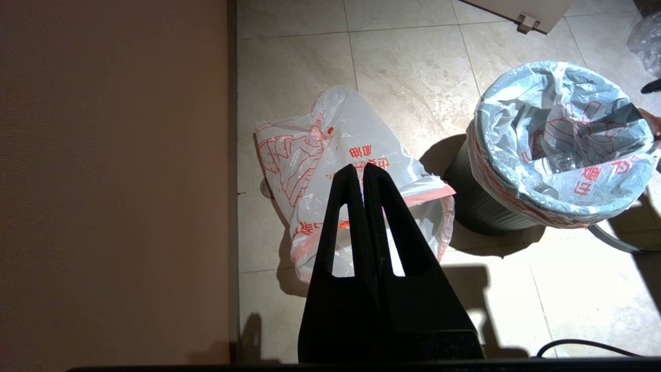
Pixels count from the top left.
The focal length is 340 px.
The distance from the camera to the new bag seen at 335,145 is 60.0 cm.
Along the camera's viewing axis, the spot at 37,344 is 16.2 cm out.
The distance separating the grey bin seen at 475,206 and the new bag seen at 335,145 is roughly 28.3 cm.
Looking through the camera, the spot at 238,52 is about 85.7 cm away.
The spot at 233,133 is farther from the camera than the grey bin seen at 475,206 by 12.3 cm.
